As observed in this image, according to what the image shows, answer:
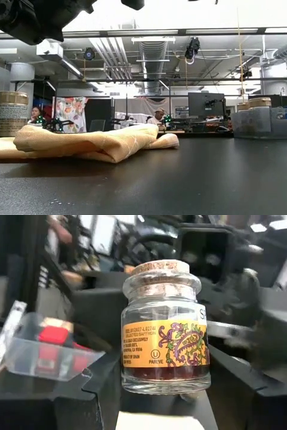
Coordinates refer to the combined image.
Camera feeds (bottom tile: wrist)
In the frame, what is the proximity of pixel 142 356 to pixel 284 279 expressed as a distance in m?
4.759

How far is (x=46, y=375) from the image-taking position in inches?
15.85

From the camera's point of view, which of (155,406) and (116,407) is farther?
(155,406)

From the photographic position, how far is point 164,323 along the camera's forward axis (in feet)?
0.265

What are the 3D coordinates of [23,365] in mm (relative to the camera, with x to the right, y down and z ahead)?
(-237, 86, 390)

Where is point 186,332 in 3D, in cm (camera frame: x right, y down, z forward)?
(1.8, 0.4, 8.1)

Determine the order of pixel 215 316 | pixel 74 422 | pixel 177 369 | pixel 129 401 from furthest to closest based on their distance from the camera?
1. pixel 129 401
2. pixel 215 316
3. pixel 177 369
4. pixel 74 422

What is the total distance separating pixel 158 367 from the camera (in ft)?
0.258

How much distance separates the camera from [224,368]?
7.8cm

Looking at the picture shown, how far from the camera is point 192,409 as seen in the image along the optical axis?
1.446 feet

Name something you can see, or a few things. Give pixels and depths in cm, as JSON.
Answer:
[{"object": "orange patterned label", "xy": [163, 328], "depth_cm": 8.1}]

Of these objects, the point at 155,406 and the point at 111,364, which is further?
the point at 155,406

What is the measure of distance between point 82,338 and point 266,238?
4858 millimetres

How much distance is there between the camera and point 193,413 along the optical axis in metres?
0.426

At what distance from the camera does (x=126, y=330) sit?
0.298 feet

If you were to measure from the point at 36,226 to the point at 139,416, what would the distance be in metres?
0.461

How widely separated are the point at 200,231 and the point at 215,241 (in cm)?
1.5

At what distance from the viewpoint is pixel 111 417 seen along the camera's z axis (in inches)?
3.05
